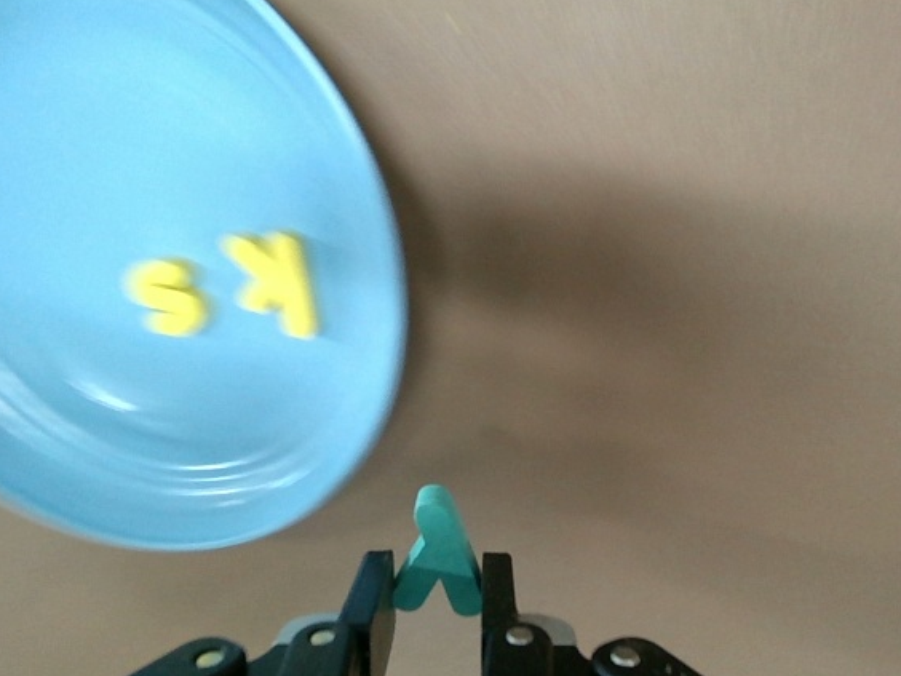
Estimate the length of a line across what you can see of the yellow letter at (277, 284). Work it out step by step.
Real size ≈ 2.3 cm
Opposite edges: (240, 293), (309, 278)
Size in the image = √((309 − 240)² + (293 − 278)²) = 71 px
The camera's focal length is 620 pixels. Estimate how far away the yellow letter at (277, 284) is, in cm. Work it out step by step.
Depth = focal length × real size ÷ size in the image = 620 × 2.3 ÷ 71 = 20.1 cm
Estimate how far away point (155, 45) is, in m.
0.17
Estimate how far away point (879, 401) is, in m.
0.19
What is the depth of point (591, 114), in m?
0.17
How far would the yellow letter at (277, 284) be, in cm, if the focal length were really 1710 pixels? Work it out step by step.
Depth = focal length × real size ÷ size in the image = 1710 × 2.3 ÷ 71 = 55.4 cm
